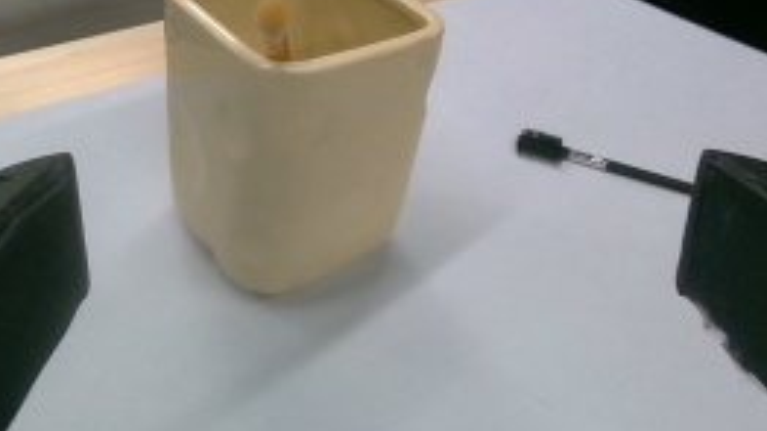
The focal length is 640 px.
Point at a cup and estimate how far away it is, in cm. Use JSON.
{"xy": [297, 127], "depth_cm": 20.0}
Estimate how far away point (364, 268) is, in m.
0.275
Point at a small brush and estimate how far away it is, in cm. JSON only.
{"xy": [537, 142], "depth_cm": 35.8}
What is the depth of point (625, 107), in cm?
41.1
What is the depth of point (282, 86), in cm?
19.1
